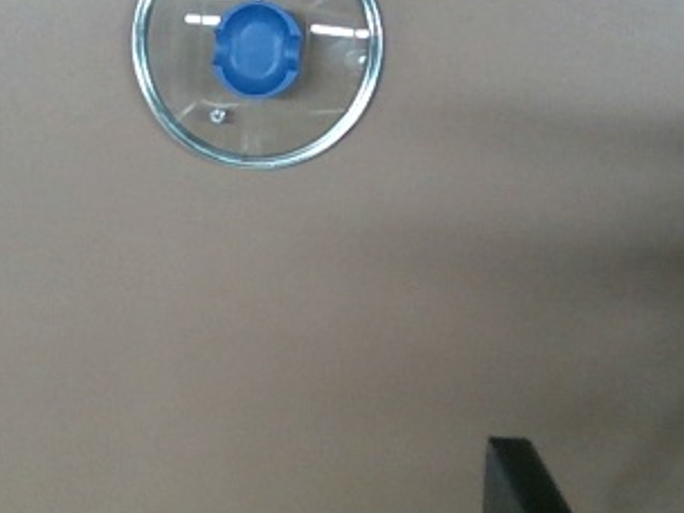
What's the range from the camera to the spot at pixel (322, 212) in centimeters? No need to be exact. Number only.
64
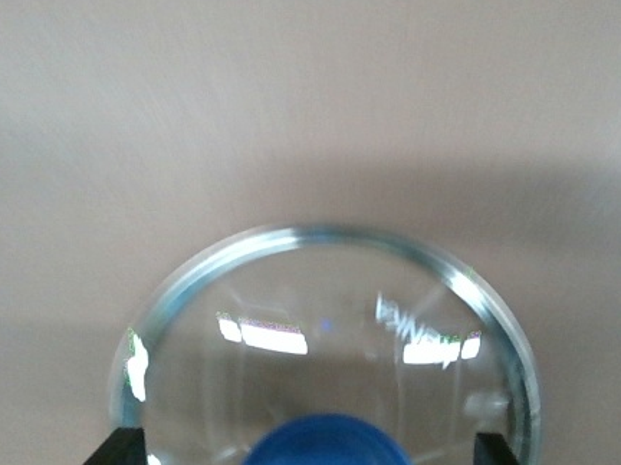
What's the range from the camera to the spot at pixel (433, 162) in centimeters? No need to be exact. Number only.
22
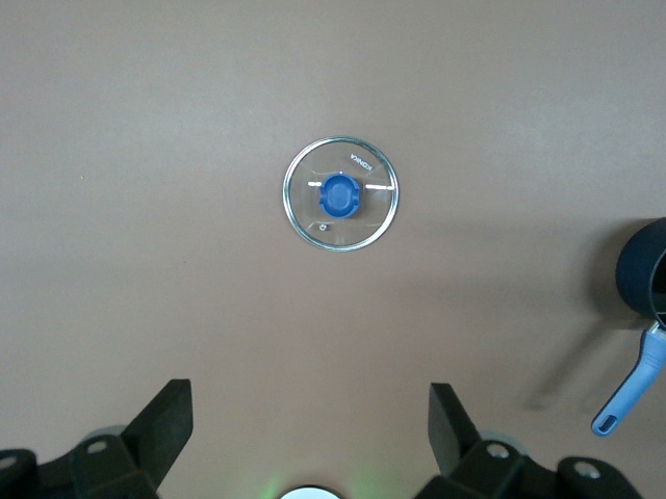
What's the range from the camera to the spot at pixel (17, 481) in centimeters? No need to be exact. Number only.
9
